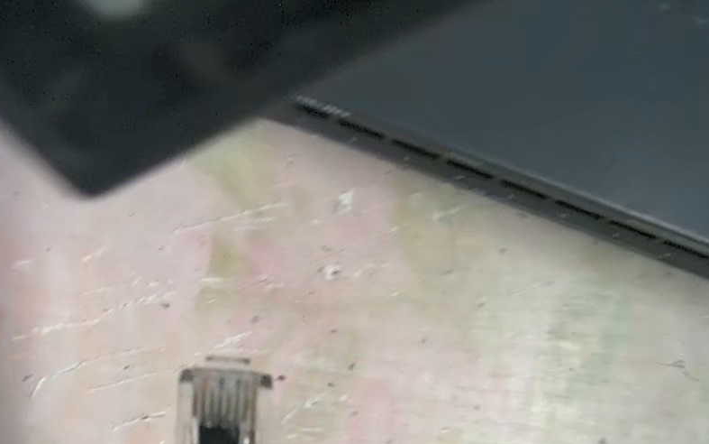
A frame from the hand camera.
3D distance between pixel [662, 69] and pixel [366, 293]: 8 cm
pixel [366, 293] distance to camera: 17 cm
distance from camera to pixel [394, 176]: 18 cm
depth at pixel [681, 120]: 18 cm
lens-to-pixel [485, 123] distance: 16 cm
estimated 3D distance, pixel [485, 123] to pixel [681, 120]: 5 cm
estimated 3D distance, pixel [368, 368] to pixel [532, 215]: 6 cm
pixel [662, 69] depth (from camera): 18 cm
